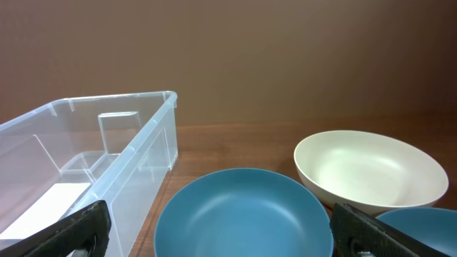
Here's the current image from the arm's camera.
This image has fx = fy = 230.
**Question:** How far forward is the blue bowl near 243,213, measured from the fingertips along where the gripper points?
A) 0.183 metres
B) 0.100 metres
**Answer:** A) 0.183 metres

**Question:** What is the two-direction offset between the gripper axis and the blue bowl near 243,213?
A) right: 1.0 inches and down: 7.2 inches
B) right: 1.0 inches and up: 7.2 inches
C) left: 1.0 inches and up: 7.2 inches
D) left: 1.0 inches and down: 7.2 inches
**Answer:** A) right: 1.0 inches and down: 7.2 inches

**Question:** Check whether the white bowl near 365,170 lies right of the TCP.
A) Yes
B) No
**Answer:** A) Yes

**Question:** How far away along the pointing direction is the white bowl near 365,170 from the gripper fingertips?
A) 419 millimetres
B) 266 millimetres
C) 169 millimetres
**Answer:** B) 266 millimetres

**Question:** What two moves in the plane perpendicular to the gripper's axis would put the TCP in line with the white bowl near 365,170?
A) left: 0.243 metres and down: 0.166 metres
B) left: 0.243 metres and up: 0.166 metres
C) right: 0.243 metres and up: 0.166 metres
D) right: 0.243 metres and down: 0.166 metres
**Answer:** D) right: 0.243 metres and down: 0.166 metres

